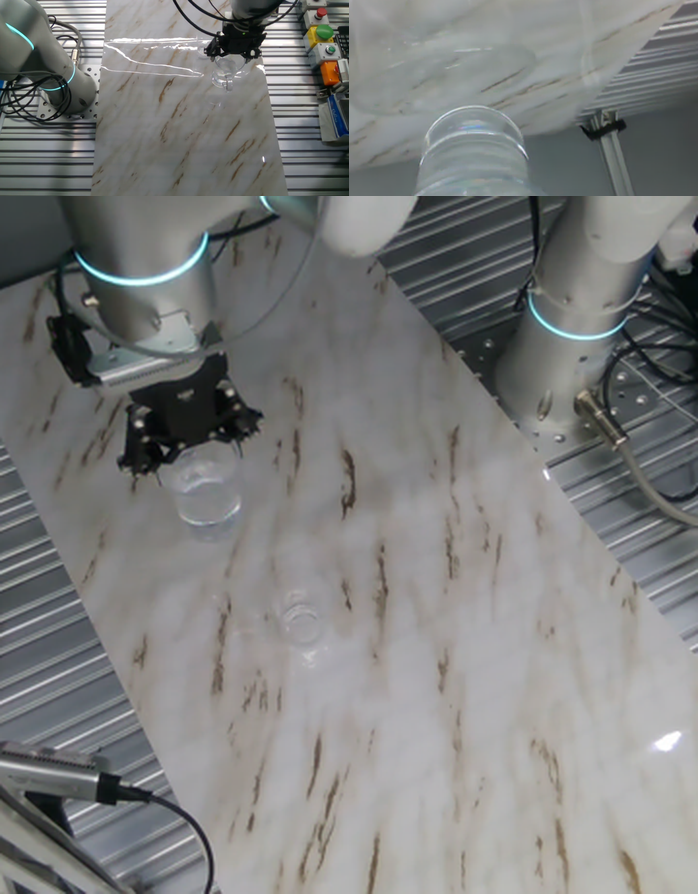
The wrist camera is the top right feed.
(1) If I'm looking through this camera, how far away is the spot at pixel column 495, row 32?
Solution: Looks like 15.5 inches.
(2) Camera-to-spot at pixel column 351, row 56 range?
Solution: 14.6 inches or so.
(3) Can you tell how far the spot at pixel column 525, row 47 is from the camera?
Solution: It's roughly 17.5 inches from the lens.
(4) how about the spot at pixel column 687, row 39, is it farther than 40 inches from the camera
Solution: no
